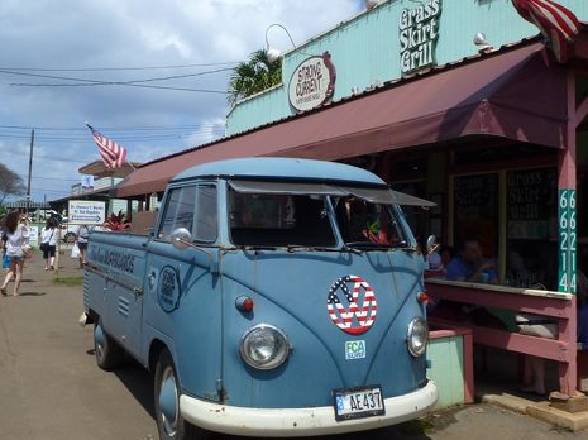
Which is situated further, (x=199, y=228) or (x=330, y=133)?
(x=330, y=133)

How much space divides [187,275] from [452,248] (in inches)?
188

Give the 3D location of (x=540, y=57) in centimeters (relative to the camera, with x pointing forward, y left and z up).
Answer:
(575, -222, 147)

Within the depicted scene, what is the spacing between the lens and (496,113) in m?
5.44

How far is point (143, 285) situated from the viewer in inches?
212

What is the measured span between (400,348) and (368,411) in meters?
0.51

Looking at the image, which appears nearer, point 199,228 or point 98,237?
point 199,228

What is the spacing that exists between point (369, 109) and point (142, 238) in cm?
332

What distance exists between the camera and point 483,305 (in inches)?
255

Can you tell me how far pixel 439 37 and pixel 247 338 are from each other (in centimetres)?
870

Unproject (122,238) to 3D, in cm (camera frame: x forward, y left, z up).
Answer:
(644, 175, -19)

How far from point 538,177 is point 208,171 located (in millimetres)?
5082

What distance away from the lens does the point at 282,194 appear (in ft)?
14.9

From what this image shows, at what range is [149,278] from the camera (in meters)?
5.22

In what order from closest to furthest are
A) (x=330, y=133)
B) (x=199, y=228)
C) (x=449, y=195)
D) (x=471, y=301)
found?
(x=199, y=228) → (x=471, y=301) → (x=330, y=133) → (x=449, y=195)

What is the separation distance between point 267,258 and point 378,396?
3.78 feet

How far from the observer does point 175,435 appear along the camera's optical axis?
15.0ft

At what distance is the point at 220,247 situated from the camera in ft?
13.8

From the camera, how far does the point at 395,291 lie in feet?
14.9

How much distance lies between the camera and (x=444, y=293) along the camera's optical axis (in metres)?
7.00

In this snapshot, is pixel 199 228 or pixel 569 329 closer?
pixel 199 228

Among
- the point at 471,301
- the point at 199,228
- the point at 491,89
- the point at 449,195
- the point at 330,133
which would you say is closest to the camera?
the point at 199,228

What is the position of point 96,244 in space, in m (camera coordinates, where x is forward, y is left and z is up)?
(7.49, 2.33, -0.29)
